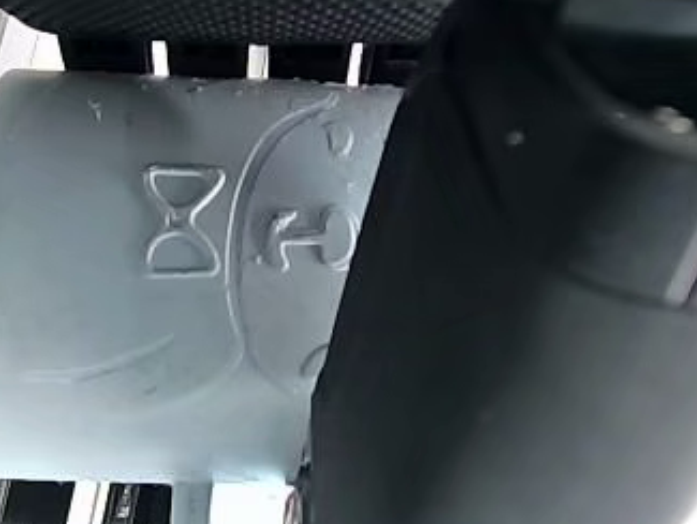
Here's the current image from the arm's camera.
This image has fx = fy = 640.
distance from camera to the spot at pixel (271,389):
0.081 m
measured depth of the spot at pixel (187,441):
0.084 m
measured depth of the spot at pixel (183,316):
0.082 m
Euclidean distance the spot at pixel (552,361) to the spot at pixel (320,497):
0.032 m
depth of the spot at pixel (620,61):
0.046 m
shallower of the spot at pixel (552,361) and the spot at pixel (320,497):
the spot at pixel (552,361)
